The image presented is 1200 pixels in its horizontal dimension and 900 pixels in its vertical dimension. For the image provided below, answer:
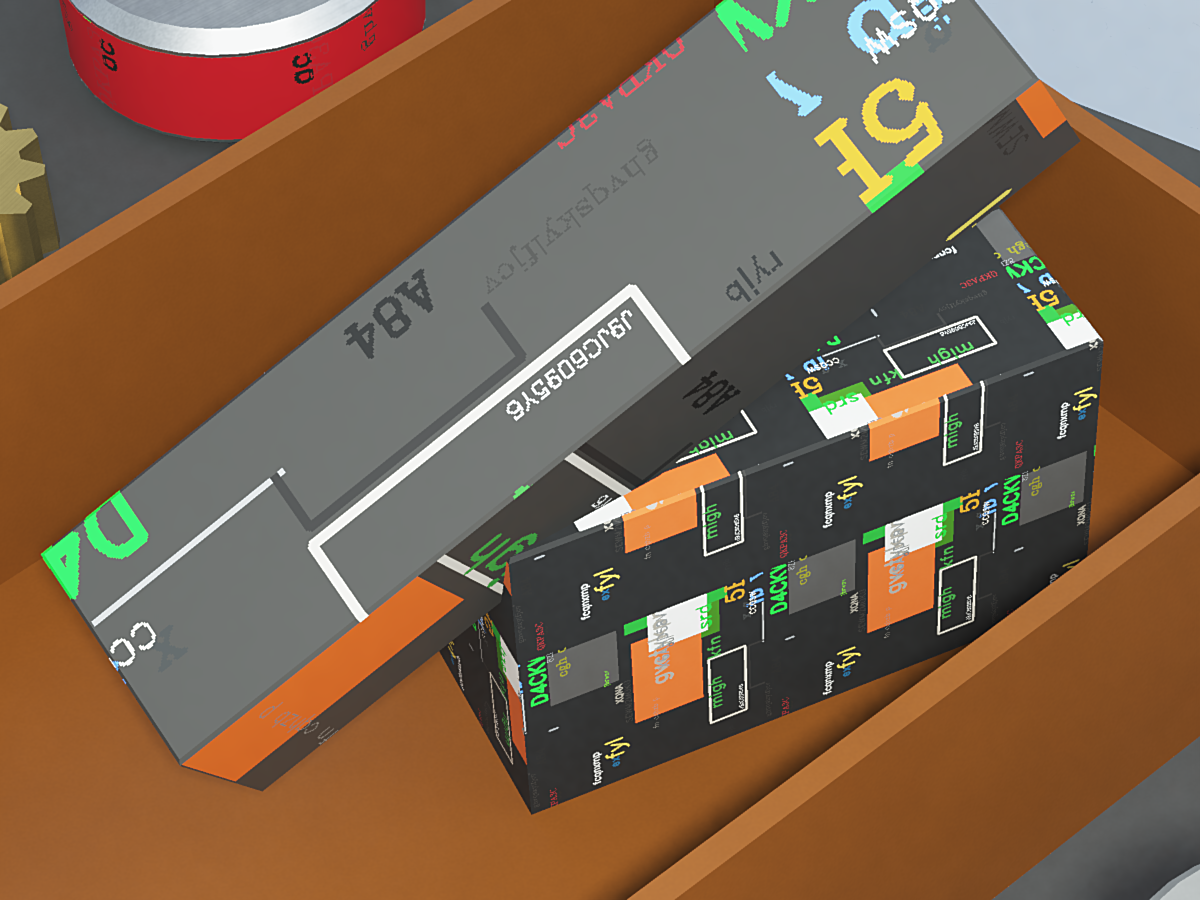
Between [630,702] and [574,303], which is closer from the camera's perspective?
[574,303]

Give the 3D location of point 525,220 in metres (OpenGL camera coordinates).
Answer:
(-0.013, 0.041, -0.695)

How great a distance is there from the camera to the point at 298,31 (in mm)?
878

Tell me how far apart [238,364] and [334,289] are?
0.088 feet

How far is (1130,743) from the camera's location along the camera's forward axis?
754 mm

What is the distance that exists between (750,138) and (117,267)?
0.512 feet

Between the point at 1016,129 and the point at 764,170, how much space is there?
0.045m

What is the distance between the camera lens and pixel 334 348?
70.1 cm

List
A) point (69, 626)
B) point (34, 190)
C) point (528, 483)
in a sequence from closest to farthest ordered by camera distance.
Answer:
point (528, 483) < point (69, 626) < point (34, 190)

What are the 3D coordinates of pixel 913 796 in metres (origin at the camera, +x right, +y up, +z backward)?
(0.056, -0.062, -0.702)

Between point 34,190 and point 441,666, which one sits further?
point 34,190

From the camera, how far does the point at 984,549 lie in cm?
76.8

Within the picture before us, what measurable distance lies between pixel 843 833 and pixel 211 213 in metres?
0.195

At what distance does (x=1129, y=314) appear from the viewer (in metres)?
0.805

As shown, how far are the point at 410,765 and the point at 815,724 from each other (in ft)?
0.265

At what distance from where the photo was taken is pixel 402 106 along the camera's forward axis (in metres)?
0.813

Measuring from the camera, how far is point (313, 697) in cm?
70.7

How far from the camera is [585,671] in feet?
2.427

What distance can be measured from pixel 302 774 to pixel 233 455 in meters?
0.095

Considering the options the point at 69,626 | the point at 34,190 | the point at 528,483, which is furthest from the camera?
the point at 34,190

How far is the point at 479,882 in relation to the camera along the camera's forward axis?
75.4cm

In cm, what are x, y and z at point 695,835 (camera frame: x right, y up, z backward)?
(1.9, -7.5, -76.0)

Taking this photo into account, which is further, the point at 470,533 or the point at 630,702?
the point at 630,702
